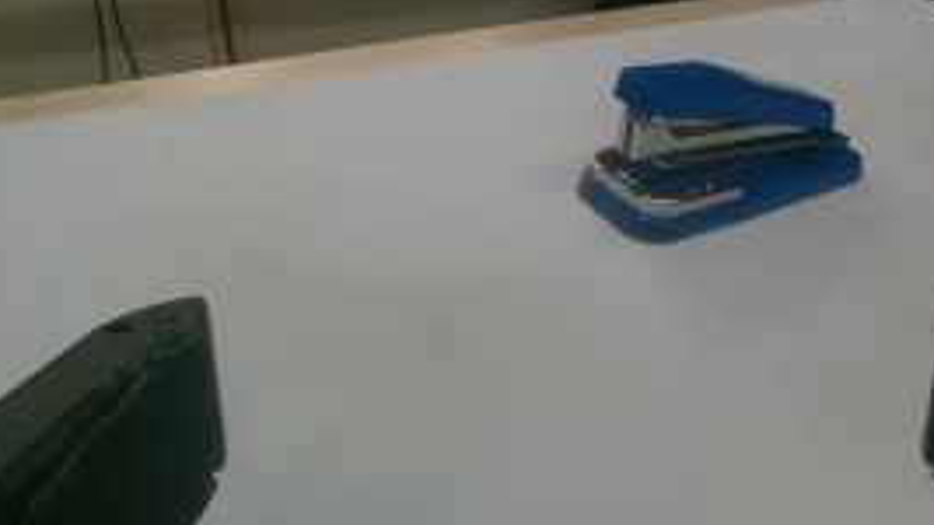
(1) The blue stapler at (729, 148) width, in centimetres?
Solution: 6.4
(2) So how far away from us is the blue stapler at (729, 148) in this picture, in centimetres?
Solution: 32.2
